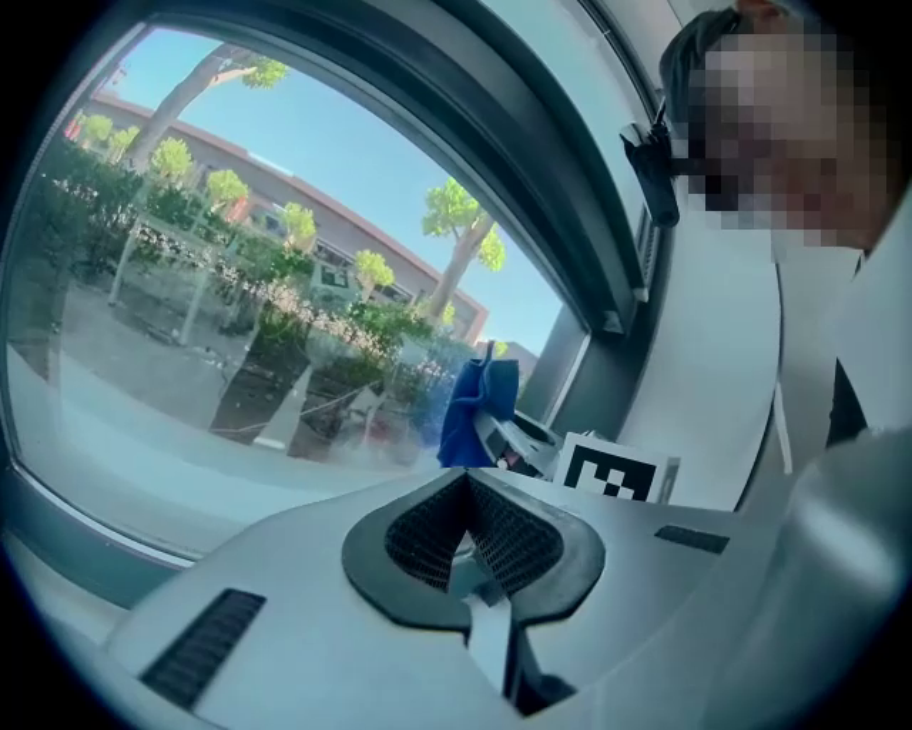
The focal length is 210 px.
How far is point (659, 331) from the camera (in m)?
0.360
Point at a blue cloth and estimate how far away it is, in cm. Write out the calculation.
Location: (486, 384)
Edge pixels: (451, 399), (512, 418)
Apparent span = √((512 − 451)² + (418 − 399)²) = 64 px
Real span ≈ 7.0 cm
Depth = focal length × real span / apparent span = 210 × 7.0 / 64 = 23.0 cm
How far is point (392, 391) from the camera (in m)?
0.288
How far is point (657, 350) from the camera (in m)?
0.355
